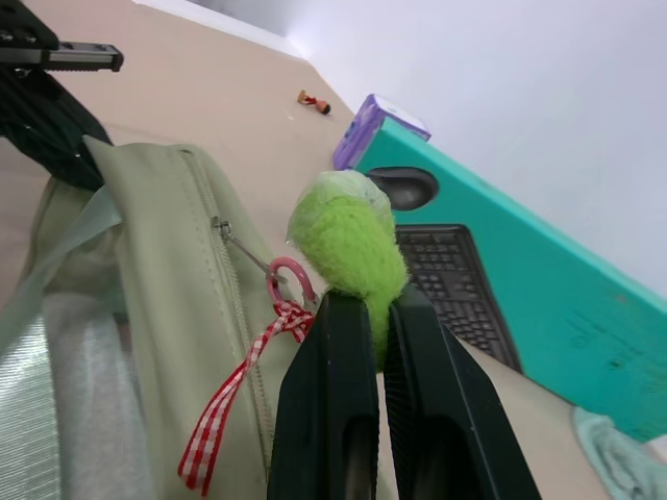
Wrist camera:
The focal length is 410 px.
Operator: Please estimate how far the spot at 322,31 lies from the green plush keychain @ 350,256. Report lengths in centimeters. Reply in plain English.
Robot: The Euclidean distance from the spot at 322,31 to the green plush keychain @ 350,256 measures 89.8 centimeters.
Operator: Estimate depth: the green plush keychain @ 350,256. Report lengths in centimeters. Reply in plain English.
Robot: The estimated depth of the green plush keychain @ 350,256 from the camera is 8.1 centimeters.
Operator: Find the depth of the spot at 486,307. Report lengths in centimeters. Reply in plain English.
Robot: The depth of the spot at 486,307 is 42.7 centimeters.
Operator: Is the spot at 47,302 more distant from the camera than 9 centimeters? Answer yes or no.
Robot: Yes
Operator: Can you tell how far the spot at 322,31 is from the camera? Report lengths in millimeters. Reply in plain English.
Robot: From where the picture was taken, the spot at 322,31 is about 853 millimeters away.
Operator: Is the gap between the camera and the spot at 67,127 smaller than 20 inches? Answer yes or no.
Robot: Yes
